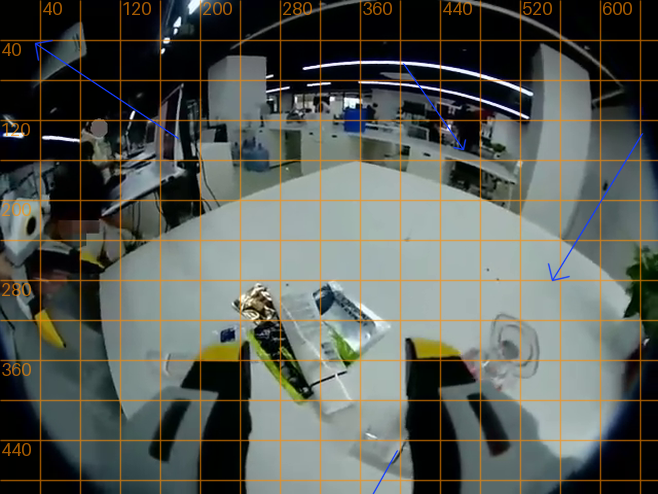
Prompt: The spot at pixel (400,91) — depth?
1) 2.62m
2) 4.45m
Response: 2

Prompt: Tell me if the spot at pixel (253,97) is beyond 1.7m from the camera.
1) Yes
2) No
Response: 1

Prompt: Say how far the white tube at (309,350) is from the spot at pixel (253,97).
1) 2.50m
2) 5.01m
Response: 2

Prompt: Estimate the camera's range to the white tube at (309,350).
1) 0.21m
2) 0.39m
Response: 1

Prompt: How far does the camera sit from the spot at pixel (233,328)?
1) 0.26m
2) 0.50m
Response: 1

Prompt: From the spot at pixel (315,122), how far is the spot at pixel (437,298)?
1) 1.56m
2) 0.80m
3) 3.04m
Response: 3

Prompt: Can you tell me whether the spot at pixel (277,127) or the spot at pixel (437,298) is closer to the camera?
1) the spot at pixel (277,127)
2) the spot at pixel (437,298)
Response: 2

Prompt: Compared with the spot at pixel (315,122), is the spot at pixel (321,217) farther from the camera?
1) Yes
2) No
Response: 2

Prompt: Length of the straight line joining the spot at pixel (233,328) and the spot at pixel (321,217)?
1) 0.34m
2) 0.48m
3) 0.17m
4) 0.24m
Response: 1

